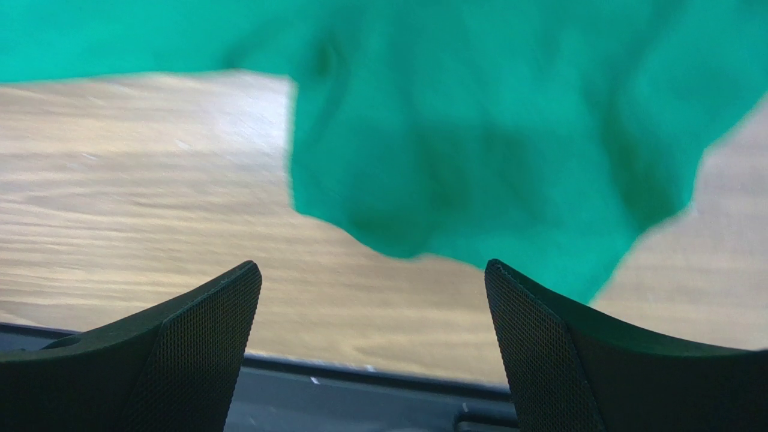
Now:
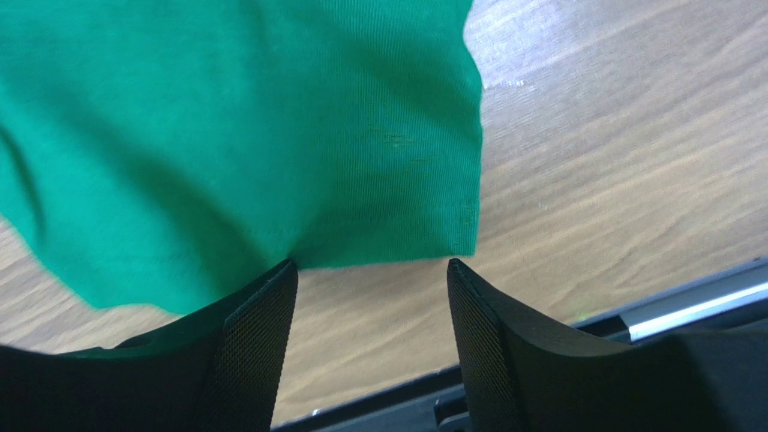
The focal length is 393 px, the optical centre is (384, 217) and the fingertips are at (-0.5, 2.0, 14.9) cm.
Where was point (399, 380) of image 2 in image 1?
[453, 376]
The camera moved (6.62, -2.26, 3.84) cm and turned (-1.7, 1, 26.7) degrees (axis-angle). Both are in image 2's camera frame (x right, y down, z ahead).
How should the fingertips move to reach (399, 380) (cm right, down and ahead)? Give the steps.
Match in image 1: (453, 376)
Lens distortion: small
Without the rotation = (453, 376) rotated by (1.7, -1, -26.7) degrees = (506, 317)
Parallax in x = 506 - 399 = 107 px
Pixels from centre = 506 - 384 = 122 px
Depth = (focal length * move right - pixels from centre * move ahead) / parallax = (393 * 6.62 - 122 * 3.84) / 107 = (2601.66 - 468.48) / 107 = 2133.18 / 107 = 19.9 cm
Right of the camera = (x - centre x) * depth / focal length = (399 - 384) * 19.9 / 393 = 0.8 cm
Down from the camera = (y - centre y) * depth / focal length = (380 - 217) * 19.9 / 393 = 8.3 cm
From the fingertips = (right, down, depth) - fingertips = (0.8, 8.3, 19.9) - (-0.5, 2.0, 14.9) = (1.3, 6.3, 5.0) cm
Between the fingers? no
